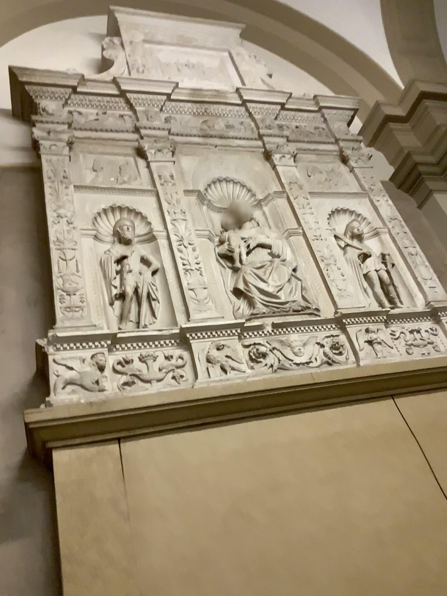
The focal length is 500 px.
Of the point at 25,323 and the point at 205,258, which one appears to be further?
the point at 205,258

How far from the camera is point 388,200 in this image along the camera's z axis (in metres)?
3.21

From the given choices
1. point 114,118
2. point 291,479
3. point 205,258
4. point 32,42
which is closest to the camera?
point 291,479

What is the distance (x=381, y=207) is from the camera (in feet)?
10.3

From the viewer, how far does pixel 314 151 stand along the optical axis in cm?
332

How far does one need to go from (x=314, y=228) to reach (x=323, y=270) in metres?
0.31

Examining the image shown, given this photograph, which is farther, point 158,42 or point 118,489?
point 158,42

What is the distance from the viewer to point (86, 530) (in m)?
1.57

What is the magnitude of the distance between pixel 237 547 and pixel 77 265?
1331mm

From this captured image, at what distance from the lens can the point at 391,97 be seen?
3.91m

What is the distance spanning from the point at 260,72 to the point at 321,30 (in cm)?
88

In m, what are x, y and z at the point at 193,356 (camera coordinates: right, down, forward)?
(-0.13, 0.25, 2.10)

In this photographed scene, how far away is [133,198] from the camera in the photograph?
2629 millimetres

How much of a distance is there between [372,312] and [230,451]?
1.14 metres

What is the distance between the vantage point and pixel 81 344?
1938 millimetres

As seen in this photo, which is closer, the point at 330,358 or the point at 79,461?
the point at 79,461

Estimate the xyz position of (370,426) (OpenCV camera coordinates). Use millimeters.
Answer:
(614, 545, 2090)

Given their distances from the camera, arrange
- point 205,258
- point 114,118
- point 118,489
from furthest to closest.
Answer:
point 114,118 > point 205,258 > point 118,489

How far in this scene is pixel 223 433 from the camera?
74.6 inches

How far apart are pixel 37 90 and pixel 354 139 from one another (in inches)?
81.7

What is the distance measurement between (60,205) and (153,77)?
1.34 metres

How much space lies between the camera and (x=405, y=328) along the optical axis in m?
2.53

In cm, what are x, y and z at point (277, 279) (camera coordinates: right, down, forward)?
(27, -9, 252)
